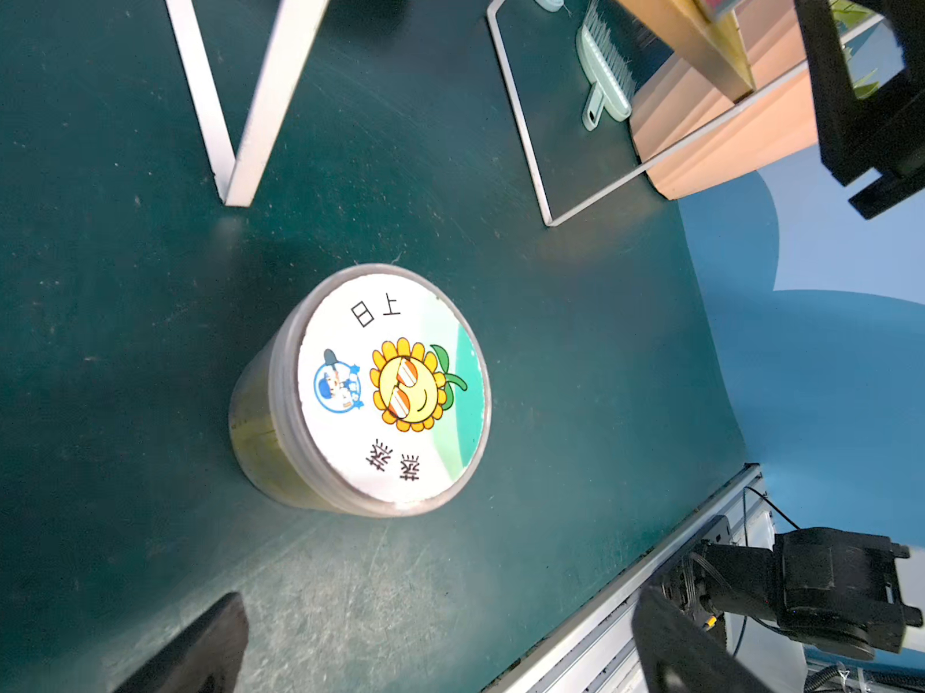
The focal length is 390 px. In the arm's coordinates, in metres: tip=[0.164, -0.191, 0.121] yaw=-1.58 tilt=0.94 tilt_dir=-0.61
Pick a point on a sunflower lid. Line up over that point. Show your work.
Sunflower lid: pixel (392, 373)
Where the gripper would land: (297, 539)
Error right in the picture: about -0.002 m
Error up in the picture: about 0.056 m
Picture right, in the arm's axes = (cos(yaw), sin(yaw)) = (cos(-1.58), sin(-1.58)) = (-0.009, -1.000)
Picture up, in the arm's axes = (-sin(yaw), cos(yaw)) = (1.000, -0.009)
Move = error right * picture right + error up * picture up = -0.002 * (-0.009, -1.000) + 0.056 * (1.000, -0.009) = (0.056, 0.001) m
Goal = tip + move = (0.164, -0.191) + (0.056, 0.001) = (0.220, -0.190) m
Length of the move = sqrt(0.056^2 + 0.001^2) = 0.056 m
Lined up already (within 0.02 m)? 0.056 >= 0.02, so no
